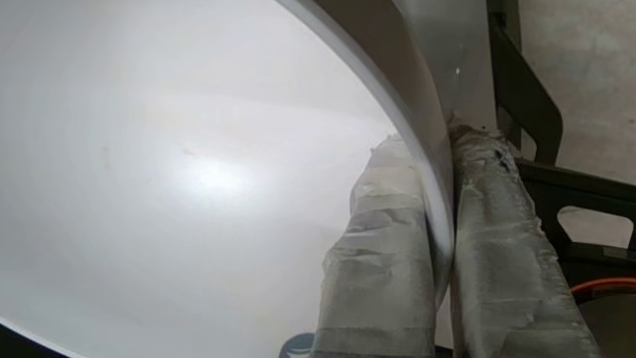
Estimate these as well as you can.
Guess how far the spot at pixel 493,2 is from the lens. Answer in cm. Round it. Approx. 48 centimetres.
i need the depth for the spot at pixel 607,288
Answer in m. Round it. Approx. 0.27 metres.
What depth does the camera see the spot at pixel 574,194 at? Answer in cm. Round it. Approx. 29 centimetres.
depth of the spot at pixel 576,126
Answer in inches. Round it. Approx. 28 inches.
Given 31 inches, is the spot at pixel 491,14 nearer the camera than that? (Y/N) Y.
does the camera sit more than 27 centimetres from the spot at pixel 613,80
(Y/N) Y.
